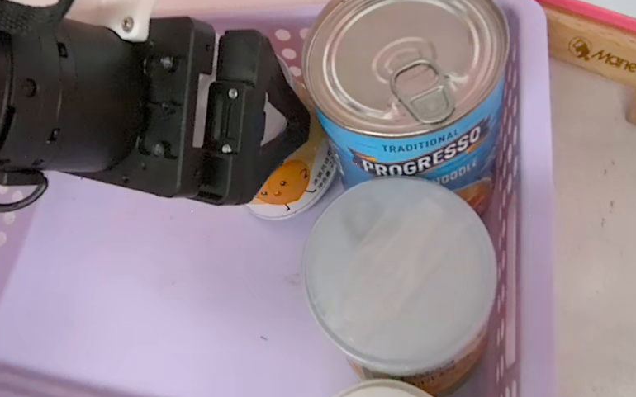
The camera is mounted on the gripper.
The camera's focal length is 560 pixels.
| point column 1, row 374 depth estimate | 34 cm |
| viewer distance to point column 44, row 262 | 37 cm |
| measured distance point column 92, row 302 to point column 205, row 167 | 18 cm |
